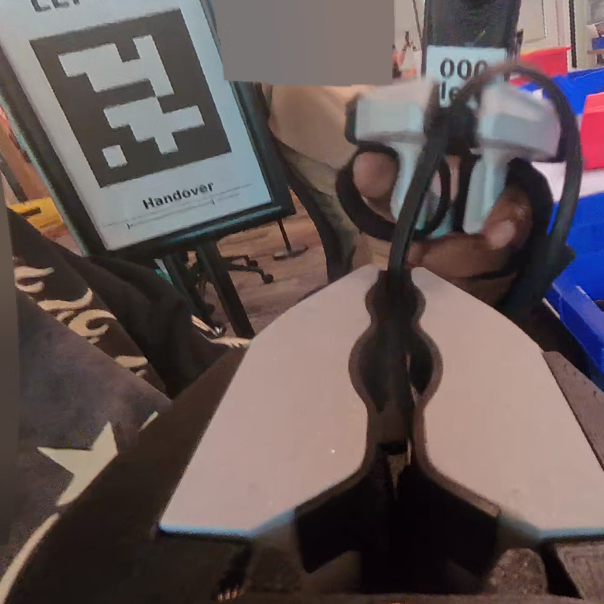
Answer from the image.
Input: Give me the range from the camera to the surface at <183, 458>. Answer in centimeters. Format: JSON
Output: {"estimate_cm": 7.8}
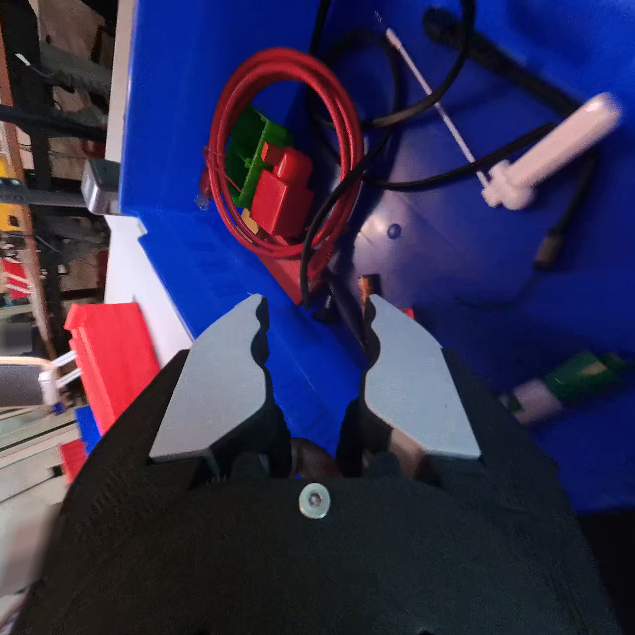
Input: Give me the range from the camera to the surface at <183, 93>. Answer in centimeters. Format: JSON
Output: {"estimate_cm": 16.9}
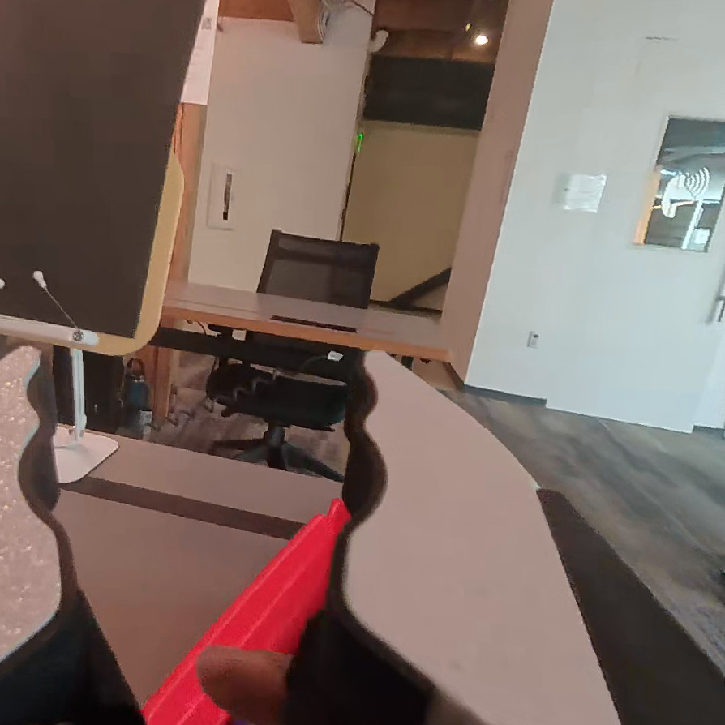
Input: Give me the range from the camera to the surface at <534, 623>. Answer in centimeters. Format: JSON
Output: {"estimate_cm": 7.8}
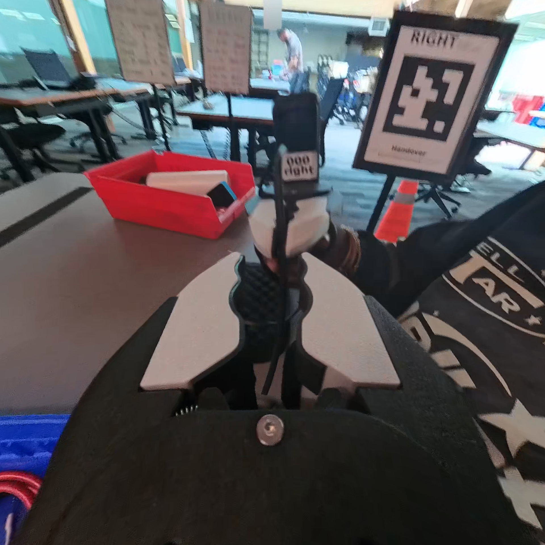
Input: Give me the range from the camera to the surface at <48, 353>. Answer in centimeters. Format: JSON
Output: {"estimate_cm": 28.2}
